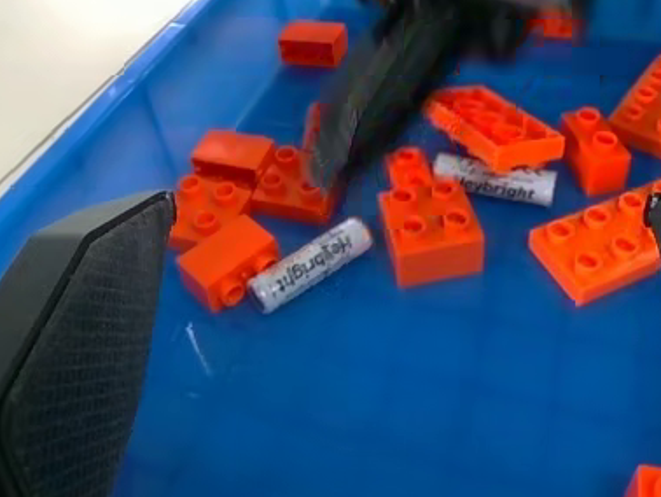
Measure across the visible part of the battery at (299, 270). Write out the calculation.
True size ≈ 4.5 cm
Endpoints: (256, 298), (367, 228)
Size in pixels = √((367 − 256)² + (298 − 228)²) = 131 px
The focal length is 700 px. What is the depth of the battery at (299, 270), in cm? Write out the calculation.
Distance from the camera = focal length × true size / size in pixels = 700 × 4.5 / 131 = 24.0 cm
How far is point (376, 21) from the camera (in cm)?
22.8
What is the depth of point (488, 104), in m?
0.279
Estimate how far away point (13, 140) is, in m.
0.322
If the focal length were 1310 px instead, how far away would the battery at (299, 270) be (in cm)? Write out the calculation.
Distance from the camera = focal length × true size / size in pixels = 1310 × 4.5 / 131 = 45.0 cm
